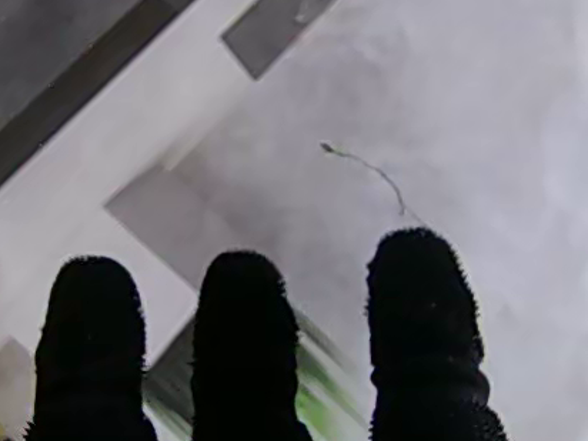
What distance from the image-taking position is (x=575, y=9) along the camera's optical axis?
49.6 centimetres

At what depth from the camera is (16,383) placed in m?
0.409

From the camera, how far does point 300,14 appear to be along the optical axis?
461mm

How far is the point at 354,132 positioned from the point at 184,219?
11.1 cm

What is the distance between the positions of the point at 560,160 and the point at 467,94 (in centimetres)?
7.0

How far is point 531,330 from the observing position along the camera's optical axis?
1.504 feet

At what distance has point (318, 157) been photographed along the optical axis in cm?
45.2

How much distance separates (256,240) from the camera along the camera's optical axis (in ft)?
1.446

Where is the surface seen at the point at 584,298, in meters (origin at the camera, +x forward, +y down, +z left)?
(0.467, 0.046, -0.172)

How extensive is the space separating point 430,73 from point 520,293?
14.1 cm

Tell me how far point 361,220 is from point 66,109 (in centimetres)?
17.8

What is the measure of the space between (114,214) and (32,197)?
0.148ft

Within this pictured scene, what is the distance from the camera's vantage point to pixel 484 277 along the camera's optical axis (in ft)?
1.506

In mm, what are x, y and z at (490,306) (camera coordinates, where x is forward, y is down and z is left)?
(457, 49, -113)

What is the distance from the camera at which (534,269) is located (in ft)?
1.525

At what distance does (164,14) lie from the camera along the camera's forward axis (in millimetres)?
447

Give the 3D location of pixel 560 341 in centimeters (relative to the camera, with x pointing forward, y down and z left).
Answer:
(46.0, 7.0, -15.5)

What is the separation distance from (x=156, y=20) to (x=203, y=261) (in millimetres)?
142
